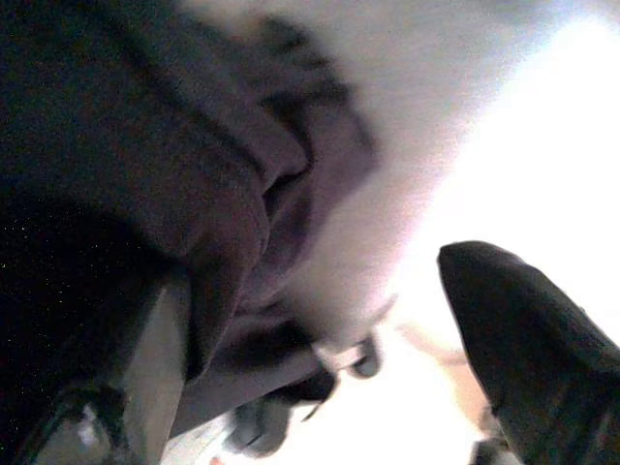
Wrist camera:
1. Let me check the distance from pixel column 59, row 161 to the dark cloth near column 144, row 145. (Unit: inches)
~0.7 in
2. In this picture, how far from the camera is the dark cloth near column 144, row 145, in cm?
~8.1 cm
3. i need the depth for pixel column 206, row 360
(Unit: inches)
~3.7 in
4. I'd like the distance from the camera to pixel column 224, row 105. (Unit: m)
~0.090 m
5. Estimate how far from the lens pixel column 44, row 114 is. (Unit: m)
~0.076 m
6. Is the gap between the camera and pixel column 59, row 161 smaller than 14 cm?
yes
